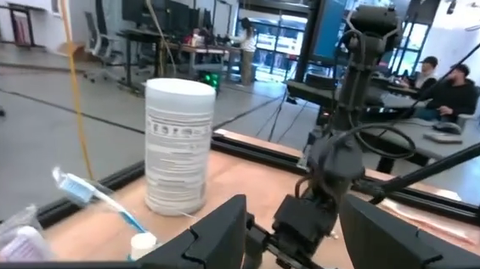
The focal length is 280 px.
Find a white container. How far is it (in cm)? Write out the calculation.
Pixel: (180, 98)
Endpoints: (146, 146), (209, 146)
Apparent size = 209 - 146 = 63 px
True size ~ 9.5 cm
Distance from the camera = focal length * true size / apparent size = 280 * 9.5 / 63 = 42.2 cm
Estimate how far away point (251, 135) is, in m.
3.540
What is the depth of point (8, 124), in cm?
260.4
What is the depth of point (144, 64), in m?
4.717
